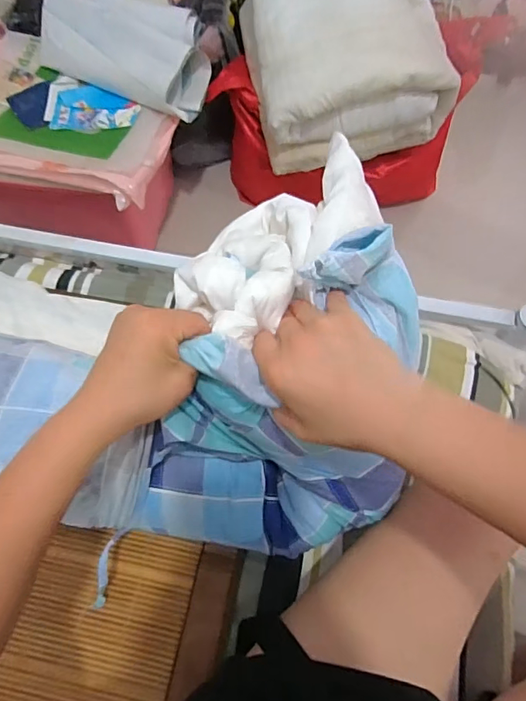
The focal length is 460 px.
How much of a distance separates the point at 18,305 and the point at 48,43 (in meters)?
0.730

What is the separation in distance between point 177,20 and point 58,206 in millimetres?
519

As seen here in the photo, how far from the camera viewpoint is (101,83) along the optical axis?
3.299ft

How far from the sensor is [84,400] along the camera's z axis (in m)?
0.315

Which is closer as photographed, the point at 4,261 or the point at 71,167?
the point at 4,261

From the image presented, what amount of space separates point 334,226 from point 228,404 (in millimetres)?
168

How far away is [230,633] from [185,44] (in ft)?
3.391

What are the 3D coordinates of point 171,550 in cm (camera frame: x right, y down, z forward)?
(-11.9, 25.6, 60.4)

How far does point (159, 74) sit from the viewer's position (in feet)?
3.068

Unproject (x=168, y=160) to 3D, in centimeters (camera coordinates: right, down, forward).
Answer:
(-26.5, -53.6, 126.7)

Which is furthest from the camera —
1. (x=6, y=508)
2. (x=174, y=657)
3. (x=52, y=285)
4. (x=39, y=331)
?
(x=52, y=285)

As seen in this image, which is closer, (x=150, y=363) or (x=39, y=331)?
(x=150, y=363)

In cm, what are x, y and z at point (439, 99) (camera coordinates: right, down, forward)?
(36.7, -53.0, 96.5)

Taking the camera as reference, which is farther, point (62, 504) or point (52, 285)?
point (52, 285)

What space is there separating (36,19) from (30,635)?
130.1 centimetres

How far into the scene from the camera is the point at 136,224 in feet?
4.026

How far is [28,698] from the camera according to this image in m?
0.538

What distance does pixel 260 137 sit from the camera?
3.669 feet

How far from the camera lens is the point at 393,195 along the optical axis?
1.253 metres

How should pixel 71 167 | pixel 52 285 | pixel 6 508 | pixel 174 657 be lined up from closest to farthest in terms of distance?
pixel 6 508 < pixel 174 657 < pixel 52 285 < pixel 71 167

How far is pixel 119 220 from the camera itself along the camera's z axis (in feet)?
3.970

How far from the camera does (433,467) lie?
0.272m

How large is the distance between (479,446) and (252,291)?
19.0 centimetres
